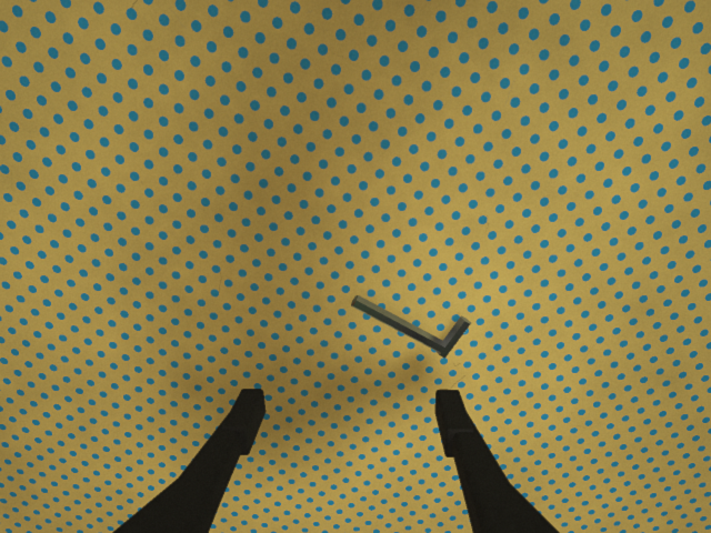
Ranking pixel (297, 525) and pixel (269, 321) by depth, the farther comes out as pixel (297, 525).
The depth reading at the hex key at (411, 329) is 6.8 inches.
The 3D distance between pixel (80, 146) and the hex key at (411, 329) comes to 6.2 inches.
